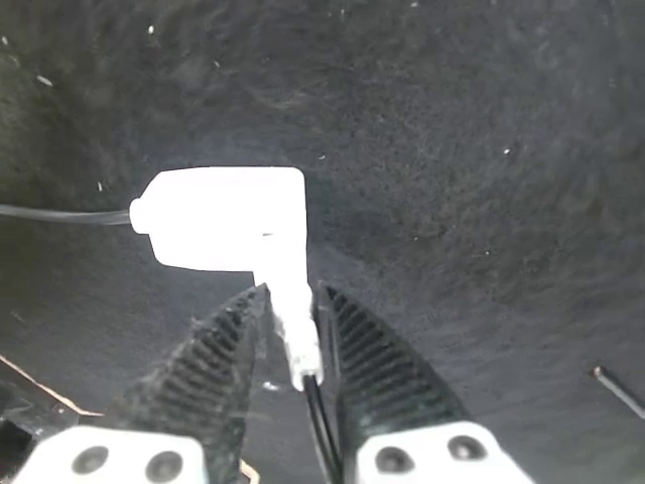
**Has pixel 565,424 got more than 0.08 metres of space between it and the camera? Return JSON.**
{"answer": true}

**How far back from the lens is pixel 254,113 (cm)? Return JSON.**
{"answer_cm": 13.2}

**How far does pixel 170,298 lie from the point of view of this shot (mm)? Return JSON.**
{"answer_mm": 184}

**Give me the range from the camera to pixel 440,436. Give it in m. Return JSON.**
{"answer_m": 0.077}

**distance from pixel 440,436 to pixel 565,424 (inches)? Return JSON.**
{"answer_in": 6.2}

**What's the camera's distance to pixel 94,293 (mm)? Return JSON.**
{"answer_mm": 188}

